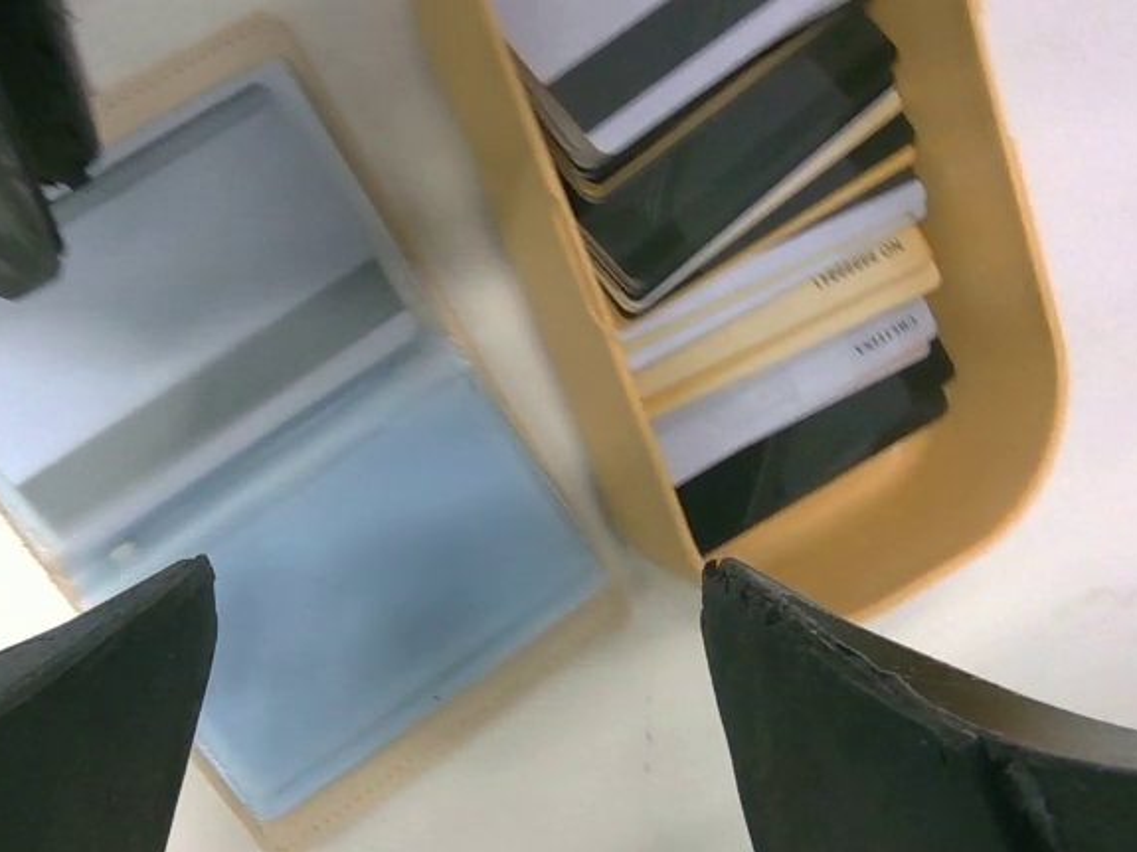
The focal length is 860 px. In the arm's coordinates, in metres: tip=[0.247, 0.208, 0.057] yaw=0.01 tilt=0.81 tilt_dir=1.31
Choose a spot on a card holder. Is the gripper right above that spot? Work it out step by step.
Card holder: at (220, 404)
Spot straight below the gripper: (402, 529)
Gap right in the image ≈ -0.039 m
Gap up in the image ≈ 0.028 m
Image right, in the arm's axes = (cos(yaw), sin(yaw)) = (cos(0.01), sin(0.01)) = (1.000, 0.010)
Image up, in the arm's axes = (-sin(yaw), cos(yaw)) = (-0.010, 1.000)
Move = gap right × image right + gap up × image up = -0.039 × (1.000, 0.010) + 0.028 × (-0.010, 1.000) = (-0.039, 0.028) m
Goal = tip + move = (0.247, 0.208) + (-0.039, 0.028) = (0.208, 0.236) m
Length of the move = √((-0.039)² + 0.028²) = 0.048 m
Lined up (within 0.02 m)? 0.048 ≥ 0.02, so no
